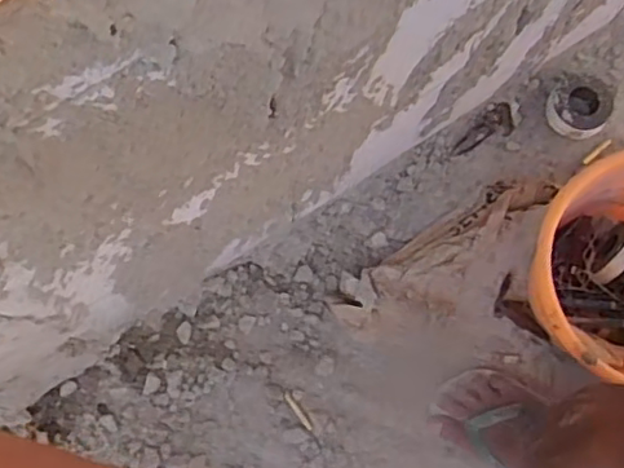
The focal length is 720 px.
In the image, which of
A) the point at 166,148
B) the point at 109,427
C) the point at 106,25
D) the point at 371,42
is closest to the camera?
the point at 106,25

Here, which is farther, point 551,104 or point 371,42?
point 551,104

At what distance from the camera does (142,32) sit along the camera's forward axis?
372 mm

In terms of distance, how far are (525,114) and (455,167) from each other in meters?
0.127

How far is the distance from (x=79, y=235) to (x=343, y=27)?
26.4 cm

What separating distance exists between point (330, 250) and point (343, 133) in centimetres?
27.8

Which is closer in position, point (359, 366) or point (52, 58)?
point (52, 58)

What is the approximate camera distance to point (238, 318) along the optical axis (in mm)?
995

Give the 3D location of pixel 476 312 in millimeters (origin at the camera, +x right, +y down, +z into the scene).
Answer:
(226, 108, 997)

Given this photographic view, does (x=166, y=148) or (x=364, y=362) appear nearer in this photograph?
(x=166, y=148)

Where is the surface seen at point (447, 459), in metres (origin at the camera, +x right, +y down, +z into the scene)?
(0.181, 0.301, 0.968)

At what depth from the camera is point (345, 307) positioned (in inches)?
37.90

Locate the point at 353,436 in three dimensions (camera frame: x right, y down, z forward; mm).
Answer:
(55, 271, 972)

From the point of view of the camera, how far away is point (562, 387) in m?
0.968

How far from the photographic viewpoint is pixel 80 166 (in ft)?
1.534

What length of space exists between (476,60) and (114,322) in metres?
0.540

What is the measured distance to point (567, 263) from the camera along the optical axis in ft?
3.179

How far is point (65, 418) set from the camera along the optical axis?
37.52 inches

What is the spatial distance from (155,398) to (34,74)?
2.254 ft

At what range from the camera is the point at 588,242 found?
0.970 m

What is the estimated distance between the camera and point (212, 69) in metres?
0.453

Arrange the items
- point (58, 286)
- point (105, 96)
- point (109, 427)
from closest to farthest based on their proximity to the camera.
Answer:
point (105, 96), point (58, 286), point (109, 427)

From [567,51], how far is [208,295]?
620 mm
